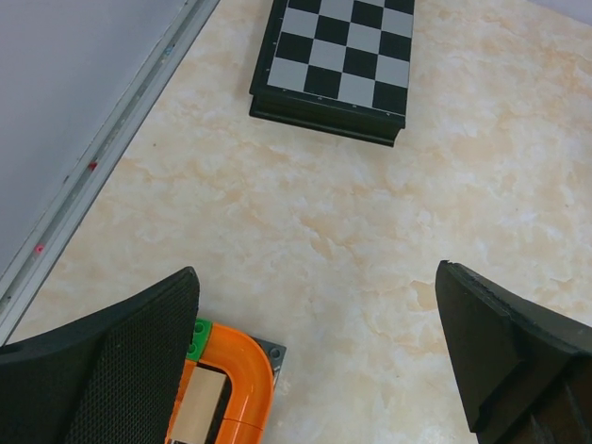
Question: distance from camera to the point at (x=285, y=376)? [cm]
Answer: 34.6 centimetres

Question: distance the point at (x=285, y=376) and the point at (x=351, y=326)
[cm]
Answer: 7.2 centimetres

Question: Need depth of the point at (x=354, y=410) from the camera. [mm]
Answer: 341 millimetres

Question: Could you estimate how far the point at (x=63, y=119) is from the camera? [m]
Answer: 0.404 metres

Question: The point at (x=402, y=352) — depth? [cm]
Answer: 36.1 centimetres

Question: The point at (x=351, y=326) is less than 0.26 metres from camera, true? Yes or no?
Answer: no

